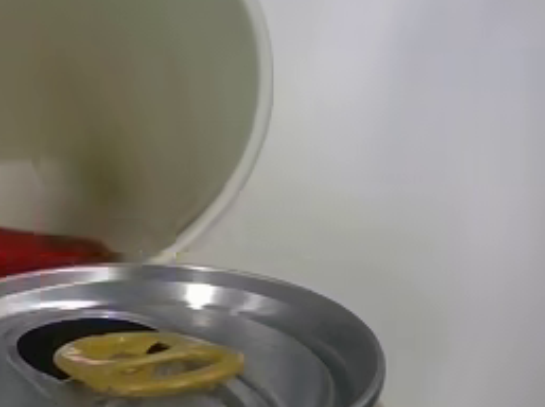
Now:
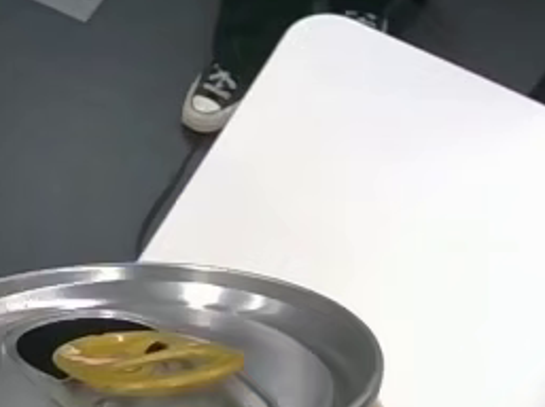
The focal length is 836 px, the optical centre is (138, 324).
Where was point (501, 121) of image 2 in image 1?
out of view
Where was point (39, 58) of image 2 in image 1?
out of view
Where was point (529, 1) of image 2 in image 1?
out of view
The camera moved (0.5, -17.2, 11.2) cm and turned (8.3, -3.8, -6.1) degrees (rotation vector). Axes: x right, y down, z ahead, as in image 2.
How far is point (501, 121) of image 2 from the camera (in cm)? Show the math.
In image 1: out of view, so can't triangulate
Depth ≈ 62.5 cm
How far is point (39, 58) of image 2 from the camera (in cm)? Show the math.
In image 1: out of view, so can't triangulate
Depth ≈ 158.6 cm
